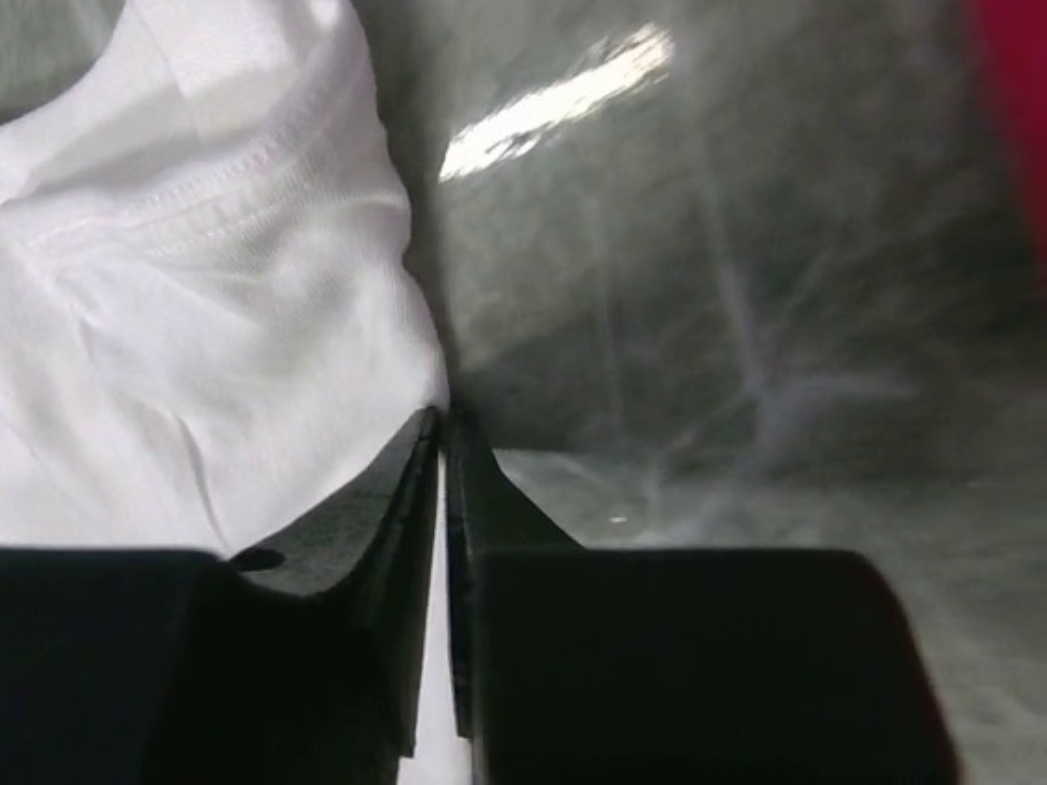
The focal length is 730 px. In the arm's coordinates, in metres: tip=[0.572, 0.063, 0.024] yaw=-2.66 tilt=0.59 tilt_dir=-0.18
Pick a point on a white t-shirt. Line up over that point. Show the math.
White t-shirt: at (214, 305)
Spot straight below the gripper: (449, 417)
Error right in the image ≈ -0.043 m
Error up in the image ≈ 0.024 m
Image right, in the arm's axes = (cos(yaw), sin(yaw)) = (cos(-2.66), sin(-2.66)) = (-0.886, -0.463)
Image up, in the arm's axes = (-sin(yaw), cos(yaw)) = (0.463, -0.886)
Move = error right × image right + error up × image up = -0.043 × (-0.886, -0.463) + 0.024 × (0.463, -0.886) = (0.049, -0.001) m
Goal = tip + move = (0.572, 0.063) + (0.049, -0.001) = (0.621, 0.062) m
Distance to move = √(0.049² + (-0.001)²) = 0.049 m
Lined up before moving (within 0.02 m)? 0.049 ≥ 0.02, so no
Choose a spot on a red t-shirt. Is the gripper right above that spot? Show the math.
Red t-shirt: at (1010, 45)
Spot straight below the gripper: (449, 417)
Error right in the image ≈ 0.075 m
Error up in the image ≈ 0.077 m
Image right, in the arm's axes = (cos(yaw), sin(yaw)) = (cos(-2.66), sin(-2.66)) = (-0.886, -0.463)
Image up, in the arm's axes = (-sin(yaw), cos(yaw)) = (0.463, -0.886)
Move = error right × image right + error up × image up = 0.075 × (-0.886, -0.463) + 0.077 × (0.463, -0.886) = (-0.031, -0.103) m
Goal = tip + move = (0.572, 0.063) + (-0.031, -0.103) = (0.541, -0.040) m
Distance to move = √((-0.031)² + (-0.103)²) = 0.108 m
Lined up (within 0.02 m)? 0.108 ≥ 0.02, so no
